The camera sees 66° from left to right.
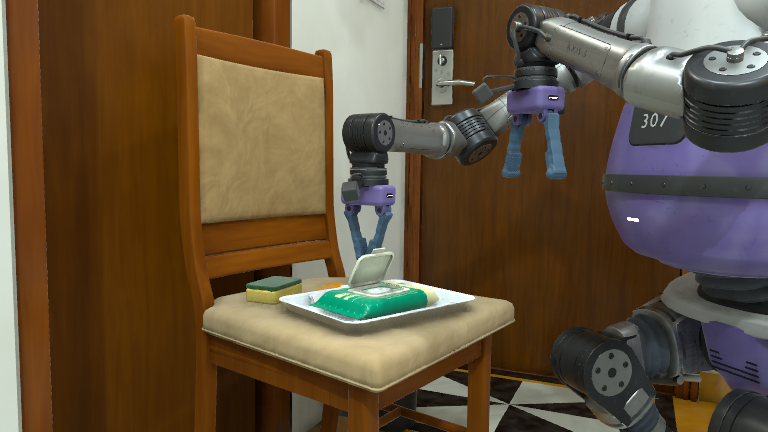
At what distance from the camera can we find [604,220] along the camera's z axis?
1.839m

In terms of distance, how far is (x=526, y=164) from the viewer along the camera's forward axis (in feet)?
6.308

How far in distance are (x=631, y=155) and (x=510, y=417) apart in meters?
0.926

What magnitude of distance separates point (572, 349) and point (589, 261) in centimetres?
78.9

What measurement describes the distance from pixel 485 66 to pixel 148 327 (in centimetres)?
132.2

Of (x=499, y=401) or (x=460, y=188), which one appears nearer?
(x=499, y=401)

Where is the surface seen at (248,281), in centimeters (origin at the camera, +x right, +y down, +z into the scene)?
(-31.1, 15.0, 134.9)

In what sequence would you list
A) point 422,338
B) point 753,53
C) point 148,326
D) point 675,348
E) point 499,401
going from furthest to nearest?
1. point 499,401
2. point 148,326
3. point 675,348
4. point 422,338
5. point 753,53

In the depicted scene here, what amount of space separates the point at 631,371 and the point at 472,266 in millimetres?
926

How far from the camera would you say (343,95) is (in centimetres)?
162.3

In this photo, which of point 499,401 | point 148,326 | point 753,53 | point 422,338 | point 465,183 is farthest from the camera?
point 465,183

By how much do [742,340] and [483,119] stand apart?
24.51 inches

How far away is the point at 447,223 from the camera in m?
2.045

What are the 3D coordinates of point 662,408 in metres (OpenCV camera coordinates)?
(0.805, 0.556, 1.700)

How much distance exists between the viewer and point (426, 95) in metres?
2.043

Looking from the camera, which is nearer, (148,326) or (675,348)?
(675,348)

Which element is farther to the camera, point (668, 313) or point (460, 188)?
point (460, 188)

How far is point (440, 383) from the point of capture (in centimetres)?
187.5

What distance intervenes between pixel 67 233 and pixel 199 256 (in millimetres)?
284

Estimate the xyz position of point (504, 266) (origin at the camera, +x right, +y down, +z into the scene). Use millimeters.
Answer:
(405, 170, 1975)

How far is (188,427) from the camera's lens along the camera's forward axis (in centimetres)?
128.9

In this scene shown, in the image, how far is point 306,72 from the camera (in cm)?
128.6

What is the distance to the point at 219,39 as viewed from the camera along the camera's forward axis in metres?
1.103
